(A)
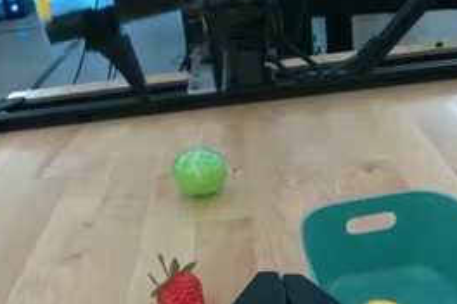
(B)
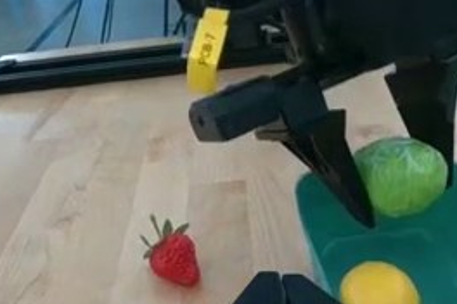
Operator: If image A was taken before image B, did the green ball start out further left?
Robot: yes
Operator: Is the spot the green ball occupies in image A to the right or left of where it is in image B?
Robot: left
